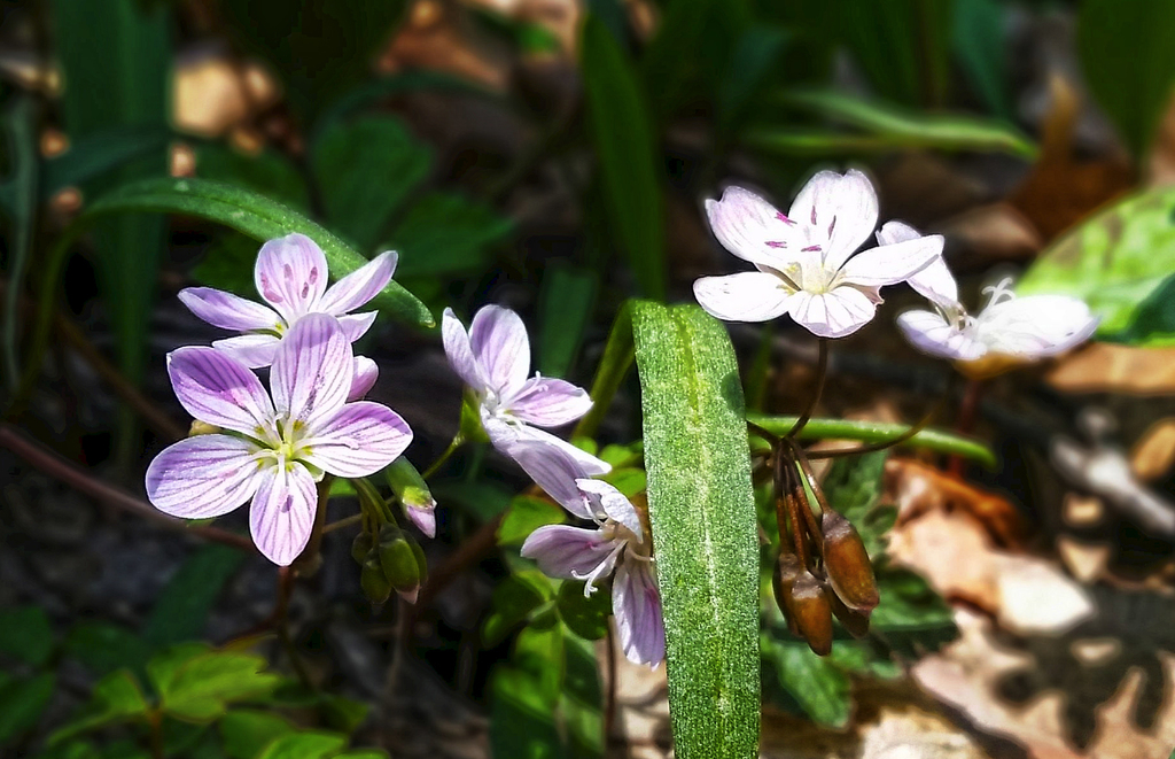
Question: I want the one farther from the camera, the five-petaled flower seen at [272, 436] or the spot at pixel [146, 537].
Answer: The spot at pixel [146, 537].

Question: what is the distance from camera to the long narrow green leaf seen at [215, 210] minus the distance to the pink-striped white petal seen at [203, 475]
Answer: 20 mm.

Question: If I'm looking through this camera, how far away is the dried seed capsule seen at [848, 563]?
Answer: 112 mm.

Question: Please compute the straight-line distance between the dried seed capsule seen at [848, 563] and the five-petaled flower seen at [272, 436].
Answer: 39 mm.

